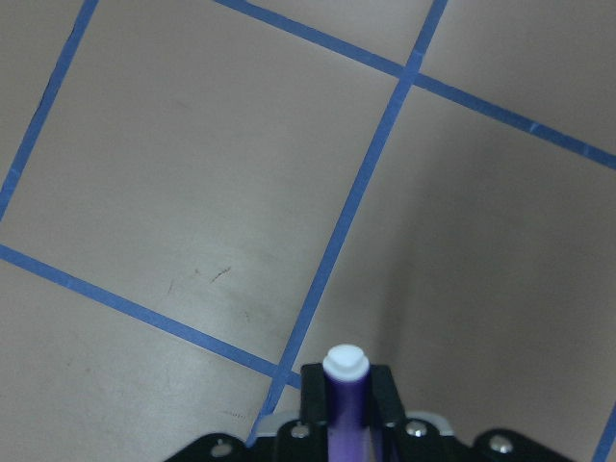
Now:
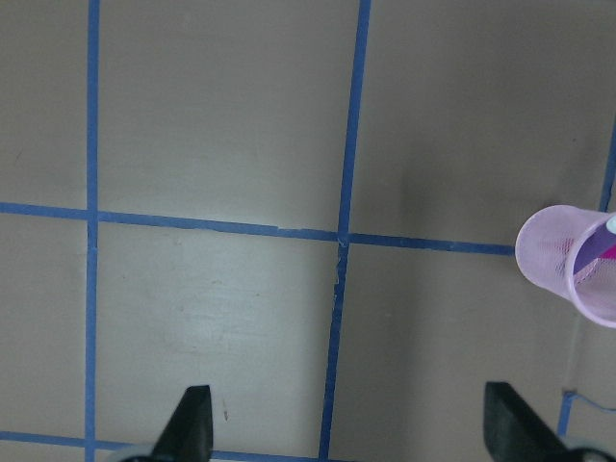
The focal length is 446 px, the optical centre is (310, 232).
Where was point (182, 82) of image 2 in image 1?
[450, 255]
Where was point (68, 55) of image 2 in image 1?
[327, 181]
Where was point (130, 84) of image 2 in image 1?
[388, 237]
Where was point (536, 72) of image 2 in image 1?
out of view
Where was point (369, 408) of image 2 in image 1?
out of view
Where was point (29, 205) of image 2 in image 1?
[208, 337]
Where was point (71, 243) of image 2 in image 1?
[241, 400]
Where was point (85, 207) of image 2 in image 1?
[276, 362]
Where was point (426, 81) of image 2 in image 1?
out of view
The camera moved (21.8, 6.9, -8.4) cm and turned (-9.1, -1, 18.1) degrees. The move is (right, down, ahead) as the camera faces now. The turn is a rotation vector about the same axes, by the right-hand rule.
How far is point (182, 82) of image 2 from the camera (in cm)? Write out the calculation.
Same point in image 1: (450, 255)
Lens distortion: small
With the camera's turn undone = (450, 255) rotated by (9.1, 1, -18.1) degrees = (449, 138)
Disparity in x = 449 − 182 = 267 px
Pixels from centre = 449 − 310 = 139 px
Depth = (focal length × move right − pixels from centre × move ahead) ÷ disparity = (446 × 21.8 − 139 × (-8.4)) ÷ 267 = (9722.8 − (-1167.6)) ÷ 267 = 10890.4 ÷ 267 = 40.8 cm
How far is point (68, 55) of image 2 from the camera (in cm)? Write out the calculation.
Same point in image 1: (327, 181)
Lens distortion: small
With the camera's turn undone = (327, 181) rotated by (9.1, 1, -18.1) degrees = (307, 104)
Disparity in x = 307 − 68 = 239 px
Pixels from centre = 307 − 310 = -3 px
Depth = (focal length × move right − pixels from centre × move ahead) ÷ disparity = (446 × 21.8 − (-3) × (-8.4)) ÷ 239 = (9722.8 − 25.2) ÷ 239 = 9697.6 ÷ 239 = 40.6 cm
